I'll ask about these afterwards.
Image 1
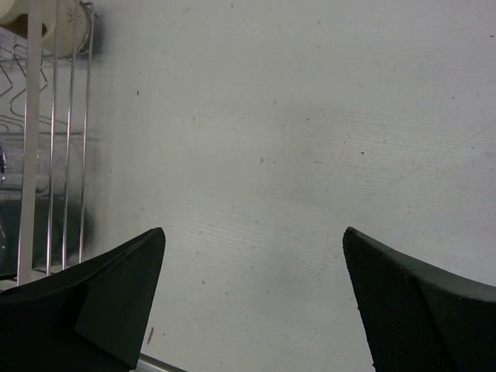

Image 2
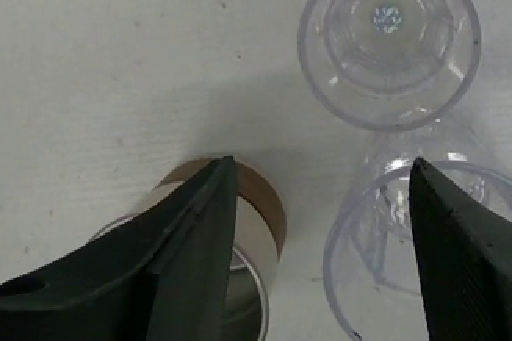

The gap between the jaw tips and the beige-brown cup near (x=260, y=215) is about 12.4 cm.
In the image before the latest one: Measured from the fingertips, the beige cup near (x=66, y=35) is 37.6 cm away.
